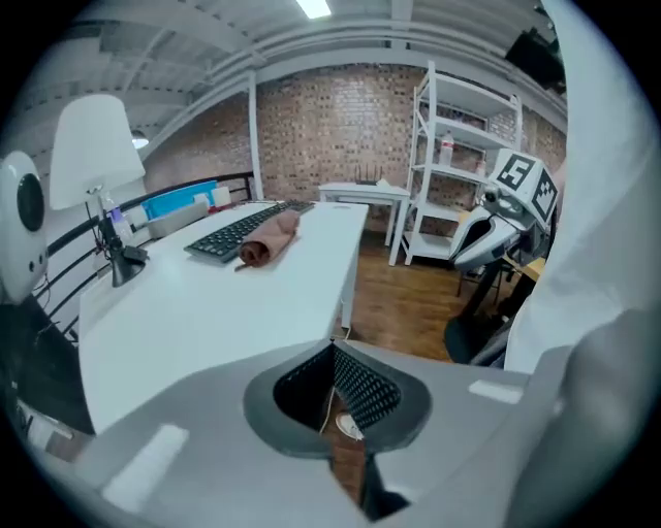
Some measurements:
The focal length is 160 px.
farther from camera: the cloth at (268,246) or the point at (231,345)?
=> the cloth at (268,246)
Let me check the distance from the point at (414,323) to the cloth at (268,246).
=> about 119.6 cm
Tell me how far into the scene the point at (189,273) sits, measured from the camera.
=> about 20.3 cm
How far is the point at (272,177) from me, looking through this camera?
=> about 210.3 cm
